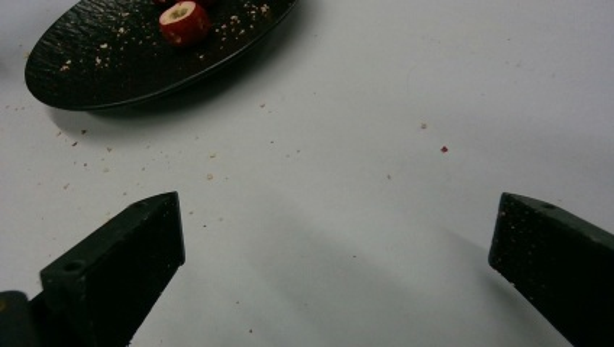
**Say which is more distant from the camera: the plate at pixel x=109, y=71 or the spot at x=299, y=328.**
plate at pixel x=109, y=71

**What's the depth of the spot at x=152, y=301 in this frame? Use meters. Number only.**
0.072

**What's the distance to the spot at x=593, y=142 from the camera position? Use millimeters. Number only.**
119

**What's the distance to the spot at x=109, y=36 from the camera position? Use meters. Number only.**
0.241

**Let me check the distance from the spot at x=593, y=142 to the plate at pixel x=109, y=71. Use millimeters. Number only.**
263

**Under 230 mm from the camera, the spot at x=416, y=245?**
Yep.

